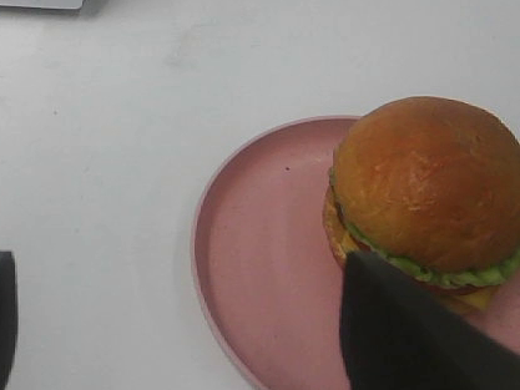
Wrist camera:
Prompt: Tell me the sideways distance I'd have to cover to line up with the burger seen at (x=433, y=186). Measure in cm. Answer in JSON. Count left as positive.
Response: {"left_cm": -12}

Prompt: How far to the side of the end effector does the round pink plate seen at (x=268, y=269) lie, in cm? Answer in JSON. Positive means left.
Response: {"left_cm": -6}

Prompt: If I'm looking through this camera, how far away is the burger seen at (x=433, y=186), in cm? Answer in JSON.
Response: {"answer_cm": 28}

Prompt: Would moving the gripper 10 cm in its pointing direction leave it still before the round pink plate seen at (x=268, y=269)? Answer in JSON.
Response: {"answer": true}

